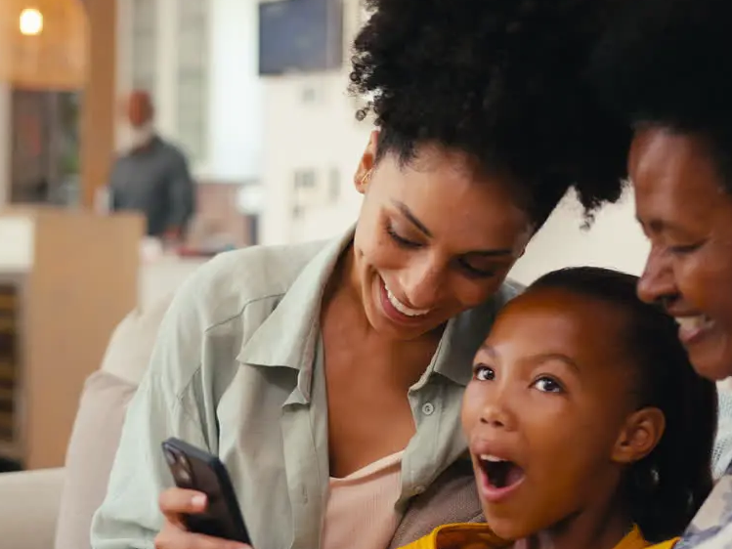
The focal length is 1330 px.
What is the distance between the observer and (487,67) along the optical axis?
4.13 ft

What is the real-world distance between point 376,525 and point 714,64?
71cm

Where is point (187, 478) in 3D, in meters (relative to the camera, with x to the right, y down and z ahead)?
(-0.16, 0.18, 1.19)

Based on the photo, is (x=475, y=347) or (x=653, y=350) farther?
(x=475, y=347)

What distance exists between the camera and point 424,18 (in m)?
1.33

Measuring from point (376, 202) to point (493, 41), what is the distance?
0.20 meters

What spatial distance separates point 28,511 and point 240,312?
2.07 ft

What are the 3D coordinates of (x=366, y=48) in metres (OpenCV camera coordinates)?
(0.00, -0.24, 1.38)

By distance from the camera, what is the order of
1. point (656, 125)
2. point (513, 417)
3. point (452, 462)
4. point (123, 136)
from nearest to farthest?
point (656, 125) < point (513, 417) < point (452, 462) < point (123, 136)

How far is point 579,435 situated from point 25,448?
4.21 meters

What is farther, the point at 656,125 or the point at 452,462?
the point at 452,462

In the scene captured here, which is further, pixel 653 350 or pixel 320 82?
pixel 320 82

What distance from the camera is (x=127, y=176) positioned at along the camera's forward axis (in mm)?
7053

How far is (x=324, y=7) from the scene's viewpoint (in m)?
4.55

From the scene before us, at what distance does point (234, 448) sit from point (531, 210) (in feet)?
1.37

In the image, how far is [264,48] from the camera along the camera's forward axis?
4778 millimetres

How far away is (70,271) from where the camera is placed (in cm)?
528

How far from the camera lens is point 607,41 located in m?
1.06

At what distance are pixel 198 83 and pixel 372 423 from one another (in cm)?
701

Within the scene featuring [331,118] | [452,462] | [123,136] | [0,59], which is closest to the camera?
[452,462]

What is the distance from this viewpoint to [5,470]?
5.42 metres

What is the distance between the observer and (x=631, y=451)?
124 centimetres

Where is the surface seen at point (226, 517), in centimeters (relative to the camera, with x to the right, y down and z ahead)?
(-12, 21, 117)
